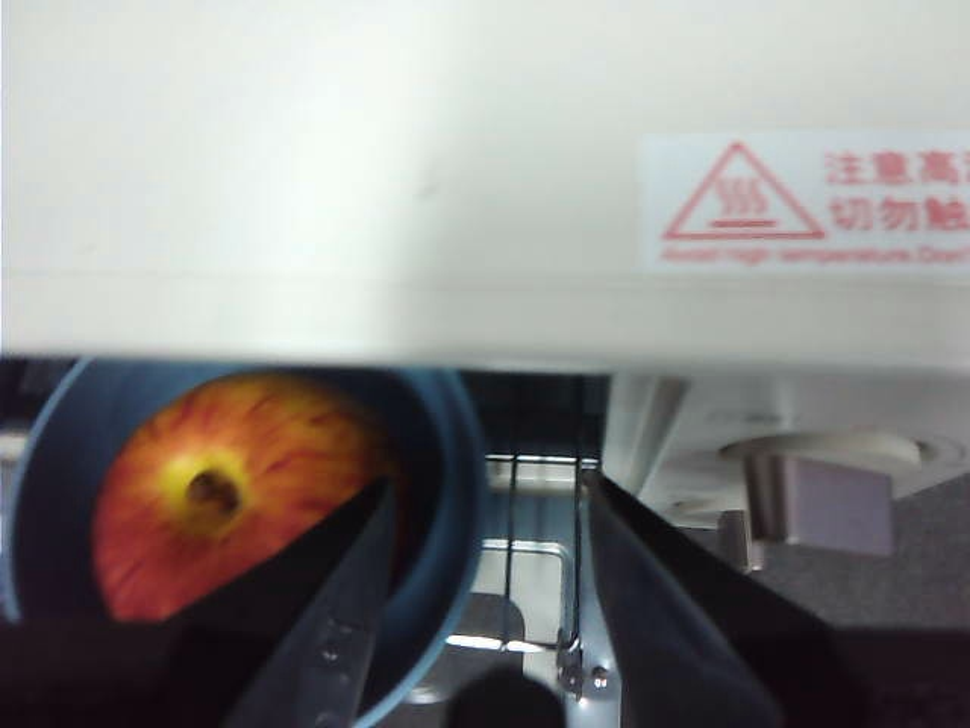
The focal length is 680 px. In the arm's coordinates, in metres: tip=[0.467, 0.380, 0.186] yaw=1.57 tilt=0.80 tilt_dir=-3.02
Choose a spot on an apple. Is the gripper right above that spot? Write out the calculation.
Apple: pixel (234, 469)
Going straight down, the gripper lands at: (534, 574)
Gap right in the image ≈ -0.062 m
Gap up in the image ≈ 0.010 m
Image right, in the arm's axes = (cos(yaw), sin(yaw)) = (cos(1.57), sin(1.57)) = (0.001, 1.000)
Image up, in the arm's axes = (-sin(yaw), cos(yaw)) = (-1.000, 0.001)
Move = gap right × image right + gap up × image up = -0.062 × (0.001, 1.000) + 0.010 × (-1.000, 0.001) = (-0.010, -0.062) m
Target = tip + move = (0.467, 0.380) + (-0.010, -0.062) = (0.457, 0.318) m
Distance to move = √((-0.010)² + (-0.062)²) = 0.063 m
Lined up (within 0.02 m)? 0.063 ≥ 0.02, so no
